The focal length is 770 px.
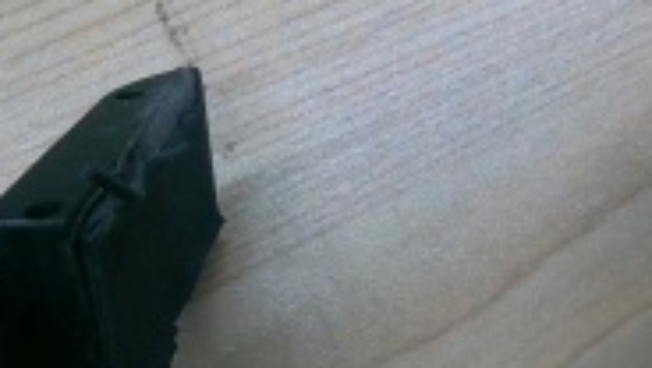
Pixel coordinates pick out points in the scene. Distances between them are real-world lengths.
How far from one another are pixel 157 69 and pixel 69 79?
14 mm

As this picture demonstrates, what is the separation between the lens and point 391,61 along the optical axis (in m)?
0.121

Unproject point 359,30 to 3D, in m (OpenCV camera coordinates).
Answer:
(0.006, -0.025, 0.123)

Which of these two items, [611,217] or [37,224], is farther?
[611,217]

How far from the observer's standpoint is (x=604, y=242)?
10.6cm

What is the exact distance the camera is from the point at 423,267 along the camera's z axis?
107mm

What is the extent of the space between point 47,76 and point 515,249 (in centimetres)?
7.6

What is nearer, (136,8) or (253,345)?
(253,345)

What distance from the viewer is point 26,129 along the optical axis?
12.1cm

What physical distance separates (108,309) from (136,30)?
0.218 ft

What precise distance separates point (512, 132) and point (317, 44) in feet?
0.112

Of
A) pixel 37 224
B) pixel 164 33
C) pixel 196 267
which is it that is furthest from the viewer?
pixel 164 33

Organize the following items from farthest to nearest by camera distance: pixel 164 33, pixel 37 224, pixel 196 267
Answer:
1. pixel 164 33
2. pixel 196 267
3. pixel 37 224

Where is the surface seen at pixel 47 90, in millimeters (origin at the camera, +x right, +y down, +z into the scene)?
(-42, -15, 123)

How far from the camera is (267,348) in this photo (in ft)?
0.344

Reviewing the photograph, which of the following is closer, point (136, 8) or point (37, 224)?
point (37, 224)

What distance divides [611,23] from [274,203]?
0.062m

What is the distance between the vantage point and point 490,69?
4.68 inches

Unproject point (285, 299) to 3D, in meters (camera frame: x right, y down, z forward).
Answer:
(-0.005, 0.016, 0.107)

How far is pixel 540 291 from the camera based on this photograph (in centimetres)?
10.5

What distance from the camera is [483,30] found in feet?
0.400

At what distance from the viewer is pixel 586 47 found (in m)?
0.119

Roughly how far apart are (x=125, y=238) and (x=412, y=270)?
4.5 cm
